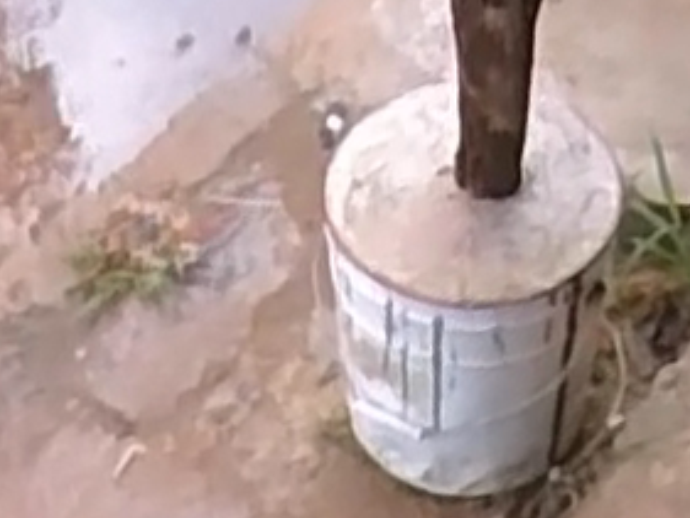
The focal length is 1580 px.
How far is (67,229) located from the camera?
2.140 metres

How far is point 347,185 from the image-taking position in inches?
60.75

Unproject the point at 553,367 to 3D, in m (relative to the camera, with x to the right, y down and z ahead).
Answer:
(0.212, 0.110, 1.593)

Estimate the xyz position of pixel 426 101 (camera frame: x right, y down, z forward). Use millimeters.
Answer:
(82, -159, 1595)

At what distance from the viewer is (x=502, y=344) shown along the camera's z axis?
1533mm

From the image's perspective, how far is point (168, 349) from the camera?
1.966m

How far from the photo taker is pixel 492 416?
5.412ft

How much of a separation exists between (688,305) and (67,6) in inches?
44.56

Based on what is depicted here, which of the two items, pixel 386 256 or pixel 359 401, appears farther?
pixel 359 401

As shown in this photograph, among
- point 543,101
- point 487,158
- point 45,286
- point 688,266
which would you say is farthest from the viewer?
point 45,286

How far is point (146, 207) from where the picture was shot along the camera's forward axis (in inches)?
83.92

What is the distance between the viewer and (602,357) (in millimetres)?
1885

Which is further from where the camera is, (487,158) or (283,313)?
(283,313)

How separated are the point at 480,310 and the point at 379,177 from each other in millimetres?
167

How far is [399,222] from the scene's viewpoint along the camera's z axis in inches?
59.97

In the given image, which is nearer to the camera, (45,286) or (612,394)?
(612,394)

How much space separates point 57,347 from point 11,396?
0.082m

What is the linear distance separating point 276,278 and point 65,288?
0.272 metres

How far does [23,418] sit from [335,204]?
2.024ft

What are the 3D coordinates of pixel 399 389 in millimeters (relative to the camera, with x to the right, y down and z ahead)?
(57, 136, 1647)

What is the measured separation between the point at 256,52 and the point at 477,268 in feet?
2.782

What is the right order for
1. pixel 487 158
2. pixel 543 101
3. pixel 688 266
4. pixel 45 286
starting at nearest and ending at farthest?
pixel 487 158, pixel 543 101, pixel 688 266, pixel 45 286

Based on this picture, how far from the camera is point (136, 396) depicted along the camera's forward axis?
1.940 meters
